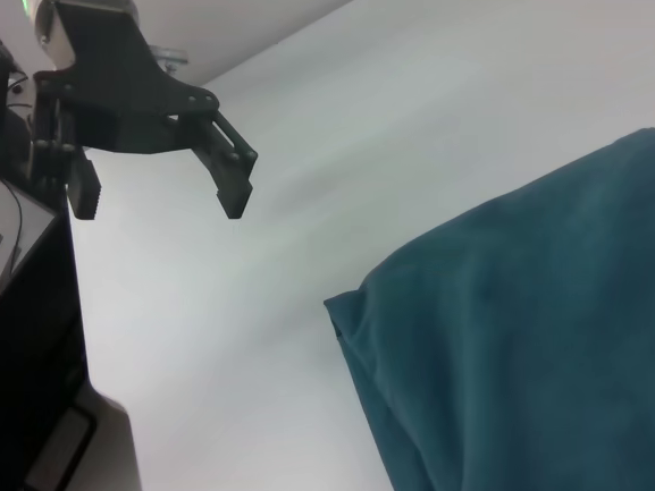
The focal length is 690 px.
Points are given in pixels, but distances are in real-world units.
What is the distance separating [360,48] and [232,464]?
486mm

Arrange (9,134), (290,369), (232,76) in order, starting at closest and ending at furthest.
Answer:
(290,369)
(232,76)
(9,134)

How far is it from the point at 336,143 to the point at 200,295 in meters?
0.19

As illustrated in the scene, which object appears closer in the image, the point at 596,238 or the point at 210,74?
the point at 596,238

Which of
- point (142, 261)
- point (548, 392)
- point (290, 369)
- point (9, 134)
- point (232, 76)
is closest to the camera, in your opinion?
point (548, 392)

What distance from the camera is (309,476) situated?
36.3cm

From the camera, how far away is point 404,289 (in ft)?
1.39

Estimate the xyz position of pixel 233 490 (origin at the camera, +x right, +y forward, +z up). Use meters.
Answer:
(-0.051, 0.375, -0.133)

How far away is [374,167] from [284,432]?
246 millimetres

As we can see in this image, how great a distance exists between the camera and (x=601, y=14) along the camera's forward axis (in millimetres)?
589

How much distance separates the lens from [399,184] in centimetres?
52.4

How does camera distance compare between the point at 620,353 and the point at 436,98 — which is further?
the point at 436,98

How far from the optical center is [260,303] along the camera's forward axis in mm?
487

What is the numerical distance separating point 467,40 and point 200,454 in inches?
17.69

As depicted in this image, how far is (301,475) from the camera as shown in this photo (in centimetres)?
36.5

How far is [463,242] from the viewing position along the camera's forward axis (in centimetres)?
44.5

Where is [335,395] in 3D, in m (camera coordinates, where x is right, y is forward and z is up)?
(0.005, 0.397, -0.087)

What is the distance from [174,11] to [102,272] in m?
0.33

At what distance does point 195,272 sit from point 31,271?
25.4 cm

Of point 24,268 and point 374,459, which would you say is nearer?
point 374,459

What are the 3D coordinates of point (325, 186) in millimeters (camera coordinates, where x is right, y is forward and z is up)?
(-2, 565, 49)

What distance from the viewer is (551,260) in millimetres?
407

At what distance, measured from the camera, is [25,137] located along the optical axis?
1.59m
